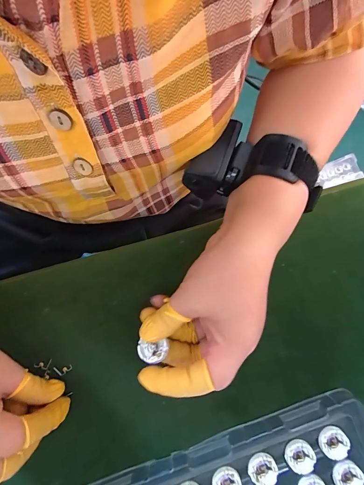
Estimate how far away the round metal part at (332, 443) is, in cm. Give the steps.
Opposite edges: (334, 425), (334, 460)
Real size ≈ 2.9 cm
Size in pixels = 460 - 425 = 35 px
Focal length ≈ 280 px
Distance = focal length × real size / size in pixels = 280 × 2.9 / 35 = 23.2 cm
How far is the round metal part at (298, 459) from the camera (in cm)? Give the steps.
Opposite edges: (300, 439), (300, 474)
Real size ≈ 2.9 cm
Size in pixels = 474 - 439 = 35 px
Distance = focal length × real size / size in pixels = 280 × 2.9 / 35 = 23.2 cm
